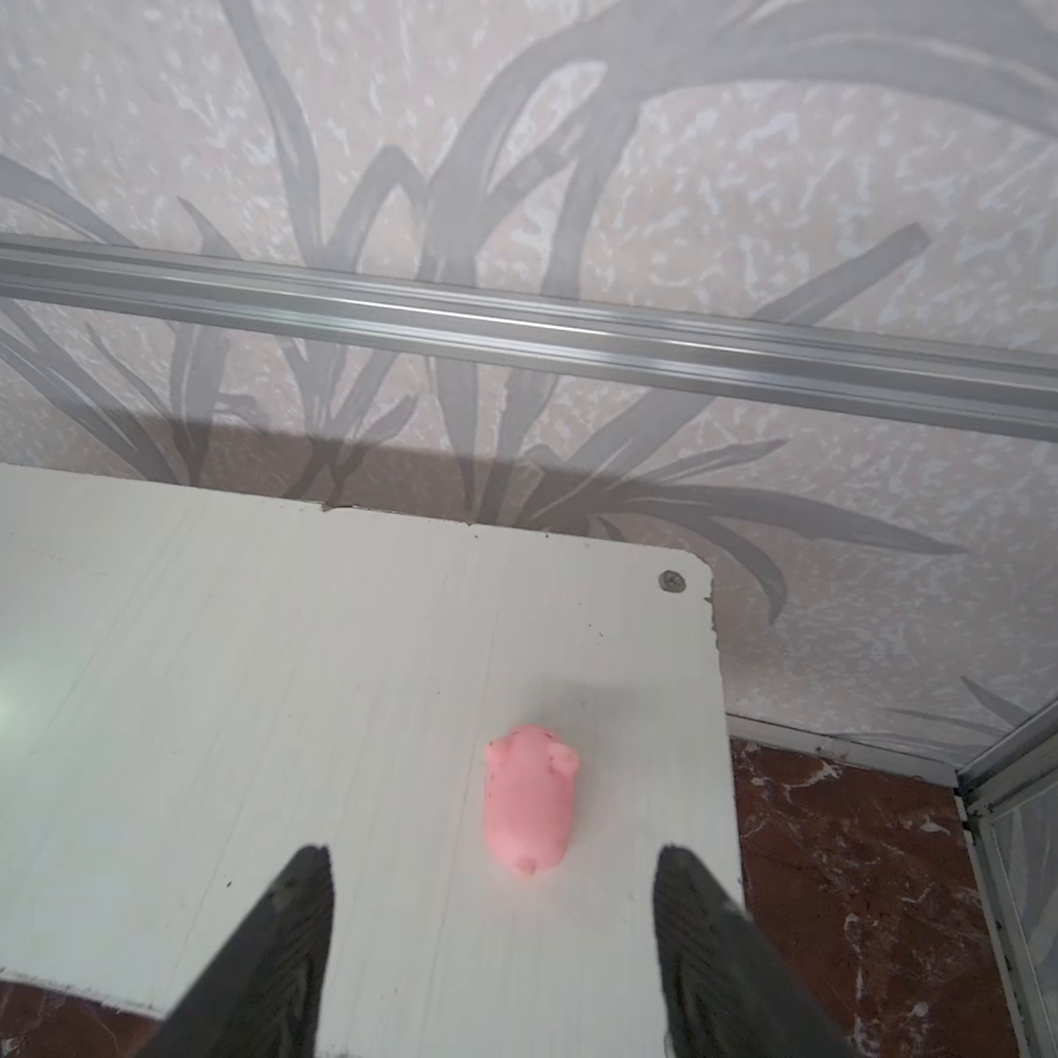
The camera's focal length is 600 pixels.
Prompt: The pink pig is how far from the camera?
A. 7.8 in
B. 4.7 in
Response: A

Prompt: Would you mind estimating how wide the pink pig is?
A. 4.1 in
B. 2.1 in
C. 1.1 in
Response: C

